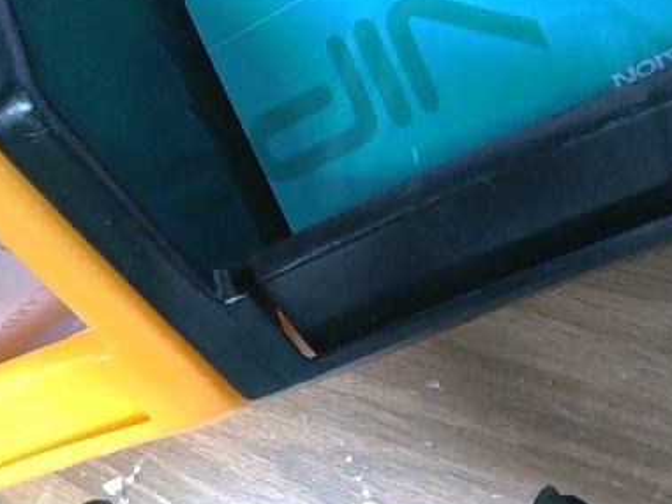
Query: From where this photo was taken, how far away is the spot at (667, 101)? Tell me briefly.
Result: The camera is 9.0cm from the spot at (667, 101).
Query: how far between the black bin at (556, 210) and the spot at (512, 32)
Tell me briefly.
Result: About 3.8cm, straight-line.
Query: Say the depth of the black bin at (556, 210). Tell me briefly.
Result: The camera is 10.0cm from the black bin at (556, 210).
Query: From the camera, how far is the spot at (512, 32)? Tell me briefly.
Result: Estimated at 12.1cm.
Query: How far away does the spot at (604, 274) sit from the point where this was shot? Tell me briefly.
Result: That's 13.2cm.
Query: More than 30cm between the camera and the spot at (260, 163)? Write 1 for yes and 0 for no.
Result: 0
Query: Which one is more distant from the lens: the spot at (607, 7) or the spot at (44, 37)? Tell me briefly.
Result: The spot at (607, 7).
